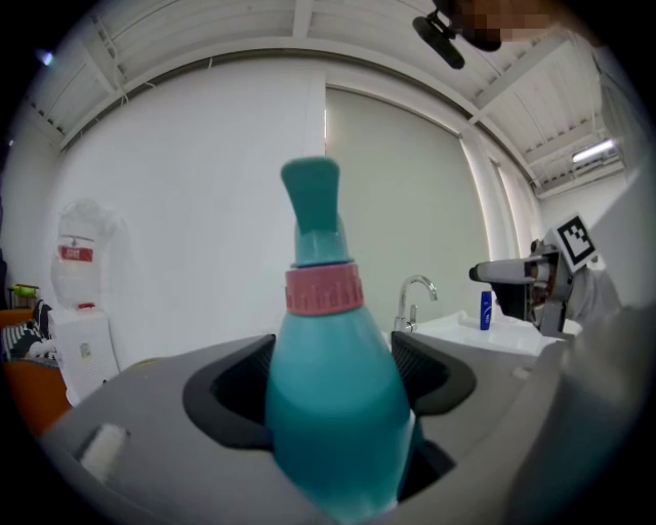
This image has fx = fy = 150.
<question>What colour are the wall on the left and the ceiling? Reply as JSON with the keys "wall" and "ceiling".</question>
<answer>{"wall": "white", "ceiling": "white"}</answer>
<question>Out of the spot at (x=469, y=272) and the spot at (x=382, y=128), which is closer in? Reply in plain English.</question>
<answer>The spot at (x=469, y=272) is nearer.</answer>
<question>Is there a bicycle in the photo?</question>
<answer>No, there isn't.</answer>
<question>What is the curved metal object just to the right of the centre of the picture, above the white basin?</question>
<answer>It is a silver tap.</answer>
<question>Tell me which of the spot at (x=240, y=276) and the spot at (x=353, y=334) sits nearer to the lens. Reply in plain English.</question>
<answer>The spot at (x=353, y=334) is the nearer one.</answer>
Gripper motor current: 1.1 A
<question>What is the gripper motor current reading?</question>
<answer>1.1 A</answer>
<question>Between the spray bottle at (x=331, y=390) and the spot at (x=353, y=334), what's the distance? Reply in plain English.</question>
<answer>About 2.4 centimetres apart.</answer>
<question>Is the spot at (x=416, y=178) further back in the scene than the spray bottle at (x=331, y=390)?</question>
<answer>yep</answer>
